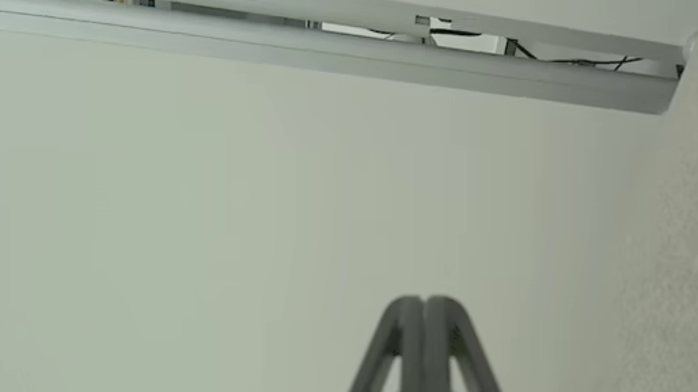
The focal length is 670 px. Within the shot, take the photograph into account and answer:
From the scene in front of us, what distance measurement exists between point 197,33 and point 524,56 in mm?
325

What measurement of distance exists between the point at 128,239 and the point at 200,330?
0.478ft

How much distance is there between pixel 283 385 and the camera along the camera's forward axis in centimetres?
89.4

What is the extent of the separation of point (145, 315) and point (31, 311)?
0.485 feet

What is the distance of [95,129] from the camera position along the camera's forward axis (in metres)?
0.76

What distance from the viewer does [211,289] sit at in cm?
83.6

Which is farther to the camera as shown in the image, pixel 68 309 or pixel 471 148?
pixel 68 309

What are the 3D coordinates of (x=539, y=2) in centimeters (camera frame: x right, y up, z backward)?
(18.0, 18.2, -63.5)

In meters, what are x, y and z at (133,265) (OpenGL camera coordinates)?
(-0.256, -0.085, -0.834)

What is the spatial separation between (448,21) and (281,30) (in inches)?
6.51

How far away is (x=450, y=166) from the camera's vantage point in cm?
72.1

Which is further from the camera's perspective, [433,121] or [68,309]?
[68,309]

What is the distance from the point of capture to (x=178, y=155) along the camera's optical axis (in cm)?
76.0

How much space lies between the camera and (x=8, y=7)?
0.71 metres

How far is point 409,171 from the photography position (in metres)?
0.73

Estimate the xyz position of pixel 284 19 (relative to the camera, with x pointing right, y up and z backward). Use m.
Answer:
(-0.062, 0.174, -0.705)

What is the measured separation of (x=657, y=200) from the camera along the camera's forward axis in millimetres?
345

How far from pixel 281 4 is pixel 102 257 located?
379 millimetres

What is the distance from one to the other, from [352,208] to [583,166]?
10.14 inches

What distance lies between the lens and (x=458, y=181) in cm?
72.6
